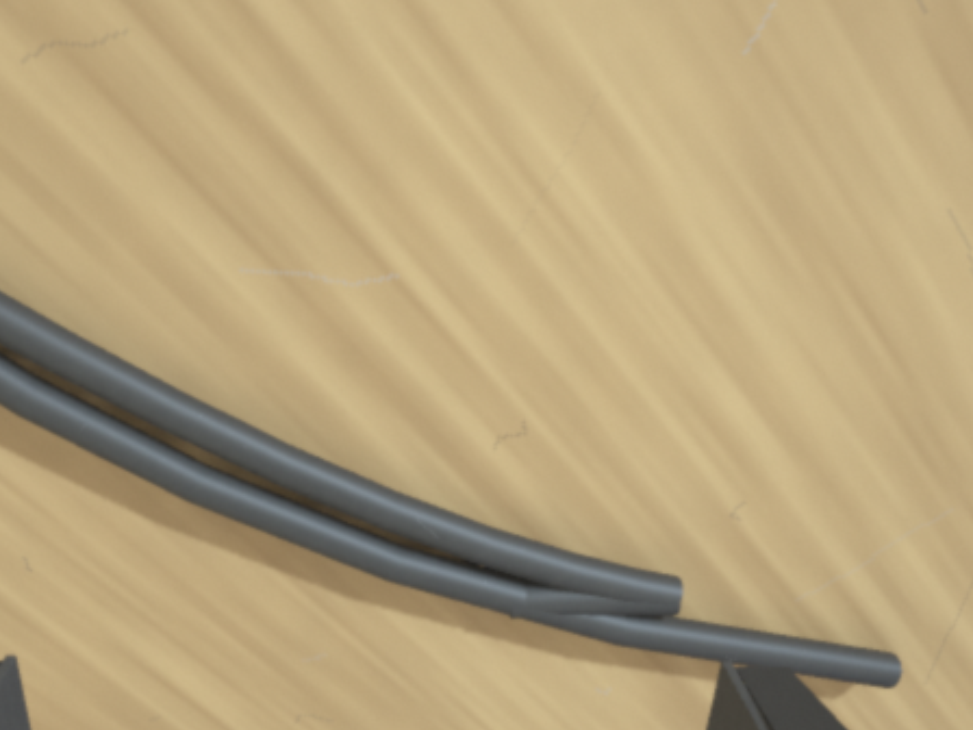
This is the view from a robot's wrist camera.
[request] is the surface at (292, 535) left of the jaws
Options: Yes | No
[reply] Yes
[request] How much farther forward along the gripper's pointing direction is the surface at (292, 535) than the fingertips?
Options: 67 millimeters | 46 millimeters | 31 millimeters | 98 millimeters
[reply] 46 millimeters
